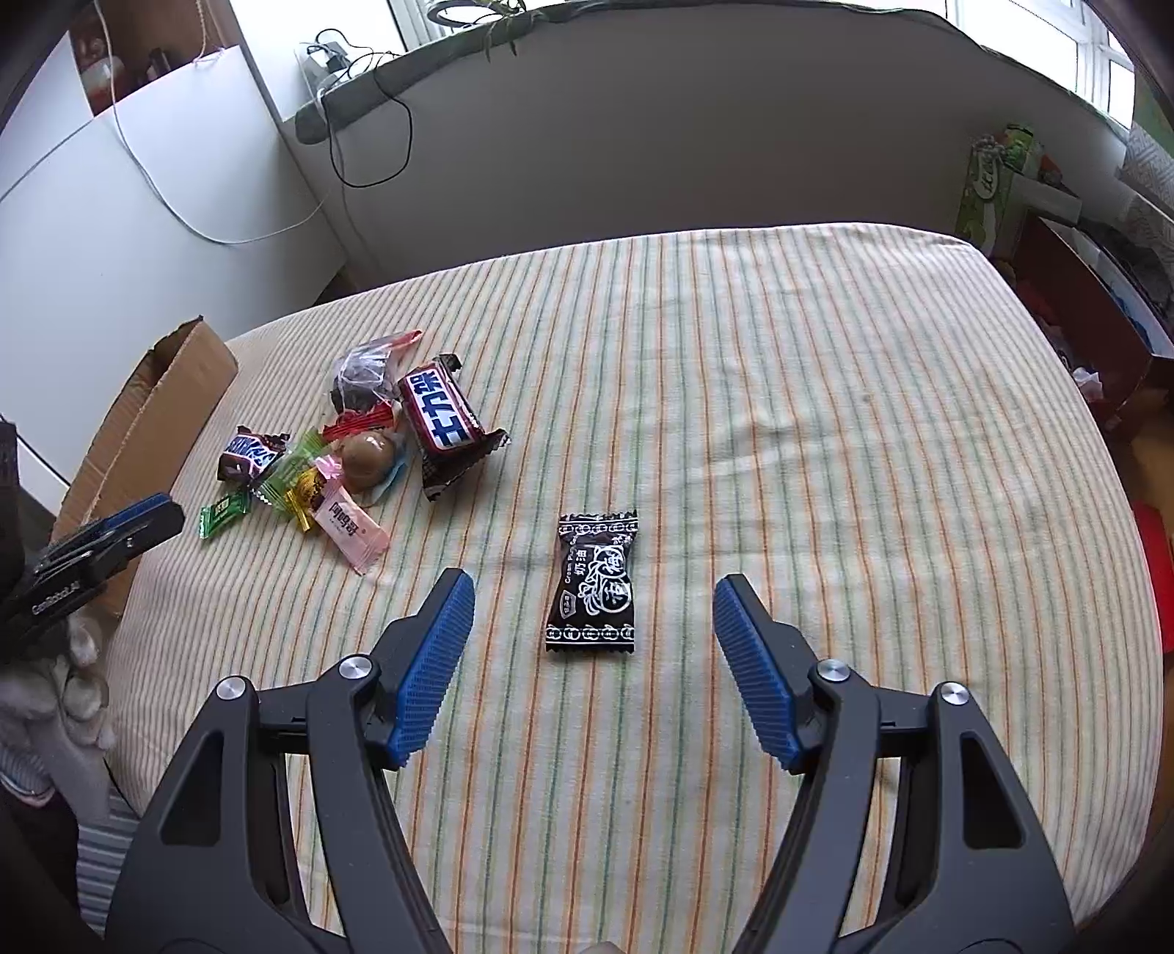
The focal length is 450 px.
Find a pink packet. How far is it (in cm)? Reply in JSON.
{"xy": [360, 538], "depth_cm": 17.9}
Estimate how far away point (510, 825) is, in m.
0.11
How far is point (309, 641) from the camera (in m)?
0.16
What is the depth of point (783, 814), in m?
0.10
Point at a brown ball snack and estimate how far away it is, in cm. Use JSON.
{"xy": [368, 455], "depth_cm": 19.3}
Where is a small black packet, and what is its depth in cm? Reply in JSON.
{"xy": [593, 614], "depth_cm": 13.9}
